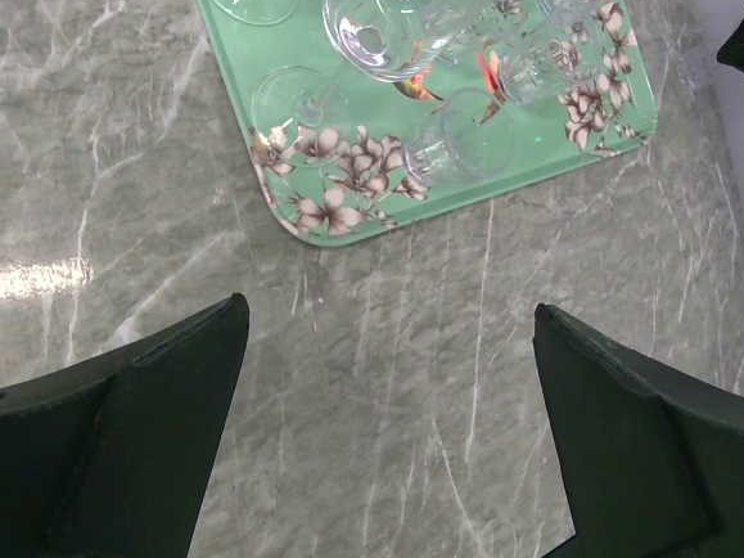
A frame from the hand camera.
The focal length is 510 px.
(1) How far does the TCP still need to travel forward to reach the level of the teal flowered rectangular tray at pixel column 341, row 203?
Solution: To be level with the teal flowered rectangular tray at pixel column 341, row 203, the gripper must still advance 17.9 centimetres.
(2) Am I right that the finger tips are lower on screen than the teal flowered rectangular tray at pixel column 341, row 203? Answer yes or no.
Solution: Yes.
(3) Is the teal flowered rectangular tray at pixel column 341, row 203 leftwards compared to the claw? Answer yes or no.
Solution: yes
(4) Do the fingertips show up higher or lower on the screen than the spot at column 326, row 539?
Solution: In the photo, the fingertips appear higher than the spot at column 326, row 539.
